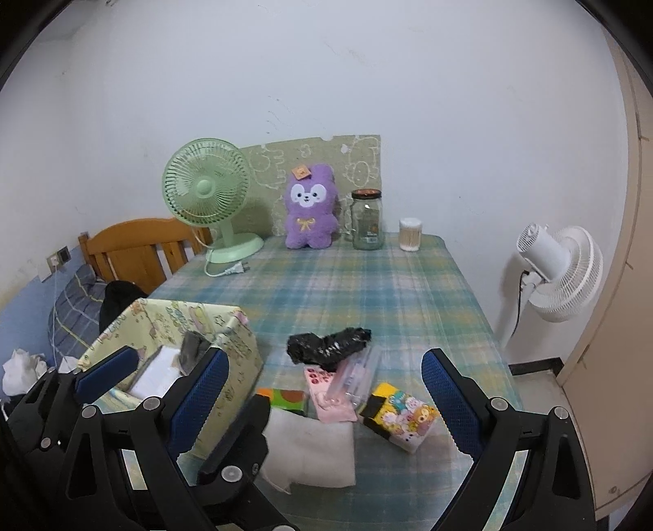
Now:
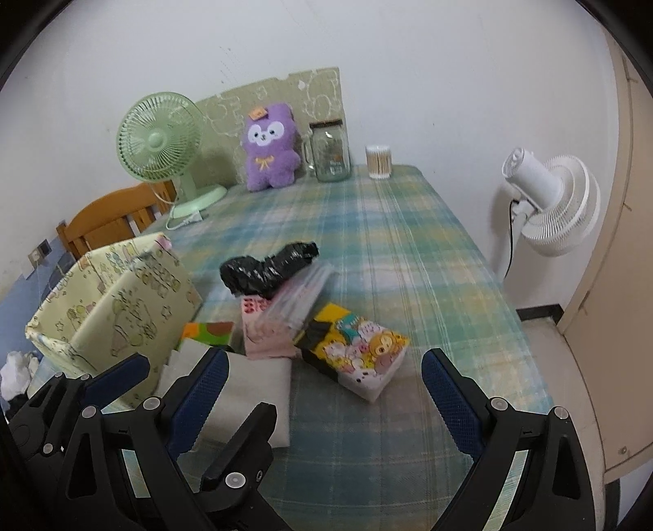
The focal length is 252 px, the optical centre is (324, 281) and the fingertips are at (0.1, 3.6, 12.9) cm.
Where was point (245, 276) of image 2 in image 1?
[311, 352]
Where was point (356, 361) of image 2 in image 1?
[404, 426]
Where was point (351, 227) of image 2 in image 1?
[390, 305]
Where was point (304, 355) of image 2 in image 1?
[365, 421]
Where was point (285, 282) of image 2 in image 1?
[345, 360]
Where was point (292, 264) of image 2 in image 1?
[351, 346]
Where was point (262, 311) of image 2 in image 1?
[327, 383]
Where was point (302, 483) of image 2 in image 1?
[363, 509]
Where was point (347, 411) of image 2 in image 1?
[394, 460]
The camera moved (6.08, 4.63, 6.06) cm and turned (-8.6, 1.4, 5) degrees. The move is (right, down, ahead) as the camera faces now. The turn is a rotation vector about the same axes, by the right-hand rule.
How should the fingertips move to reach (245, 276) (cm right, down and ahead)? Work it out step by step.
In image 1: (311, 352)
Lens distortion: small
With the camera's turn undone = (311, 352) rotated by (8.6, -1.4, -5) degrees = (310, 314)
Parallax in x = 310 − 245 = 65 px
Pixels from centre = 310 − 324 = -14 px
Depth = (focal length × move right − pixels from centre × move ahead) ÷ parallax = (252 × 6.08 − (-14) × 6.06) ÷ 65 = (1532.16 − (-84.84)) ÷ 65 = 1617 ÷ 65 = 24.9 cm
Right of the camera ≈ -8.0 cm
Down from the camera ≈ -0.5 cm
Offset = (right, down, depth) − fingertips = (-8.0, -0.5, 24.9) − (0.1, 3.6, 12.9) = (-8.1, -4.1, 12.0) cm
Would closing now pinch that exact spot? no
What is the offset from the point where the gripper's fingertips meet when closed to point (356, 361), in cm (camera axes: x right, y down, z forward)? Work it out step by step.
In image 1: (404, 426)
Lens distortion: too large to triangulate
Depth by eye ≈ 16.5 cm
Right of the camera ≈ 2.2 cm
Down from the camera ≈ 5.5 cm
Offset = (right, down, depth) − fingertips = (2.2, 5.5, 16.5) − (0.1, 3.6, 12.9) = (2.1, 1.9, 3.6) cm
Would closing now pinch that exact spot? no
